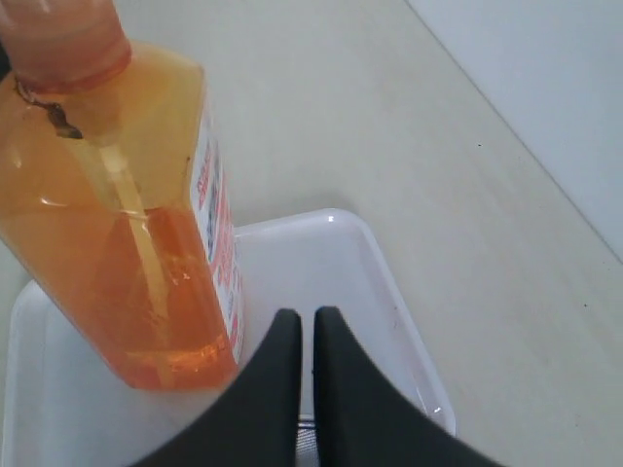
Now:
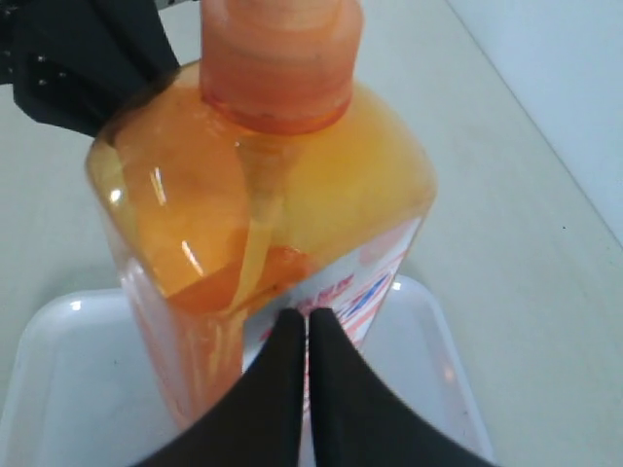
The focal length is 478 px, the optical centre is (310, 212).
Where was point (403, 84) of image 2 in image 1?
[325, 37]
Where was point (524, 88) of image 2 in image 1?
[436, 22]
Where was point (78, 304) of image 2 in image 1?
hidden
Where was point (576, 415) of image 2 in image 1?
[490, 296]
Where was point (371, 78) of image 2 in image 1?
[295, 37]
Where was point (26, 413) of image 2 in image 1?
[27, 372]
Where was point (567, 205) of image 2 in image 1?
[480, 124]
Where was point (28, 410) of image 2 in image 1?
[28, 369]
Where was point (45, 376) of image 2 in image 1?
[37, 340]
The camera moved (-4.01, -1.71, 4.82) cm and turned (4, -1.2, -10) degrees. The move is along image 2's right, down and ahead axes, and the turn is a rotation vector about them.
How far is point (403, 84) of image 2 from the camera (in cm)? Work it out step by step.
Match in image 1: (325, 37)
Lens distortion: small
Corrected for the turn = (325, 37) rotated by (-4, 1.2, 10) degrees = (361, 80)
Parallax in x = 361 - 403 = -42 px
Pixels from centre = 361 - 310 = 51 px
Depth = (focal length · move right - pixels from centre · move ahead) / parallax = (478 · (-4.01) - 51 · 4.82) / (-42) = (-1916.78 - 245.82) / (-42) = -2162.6 / (-42) = 51.5 cm
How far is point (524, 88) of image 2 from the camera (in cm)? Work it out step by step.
Match in image 1: (436, 22)
Lens distortion: small
Corrected for the turn = (436, 22) rotated by (-4, 1.2, 10) degrees = (471, 83)
Parallax in x = 471 - 524 = -53 px
Pixels from centre = 471 - 310 = 161 px
Depth = (focal length · move right - pixels from centre · move ahead) / parallax = (478 · (-4.01) - 161 · 4.82) / (-53) = (-1916.78 - 776.02) / (-53) = -2692.8 / (-53) = 50.8 cm
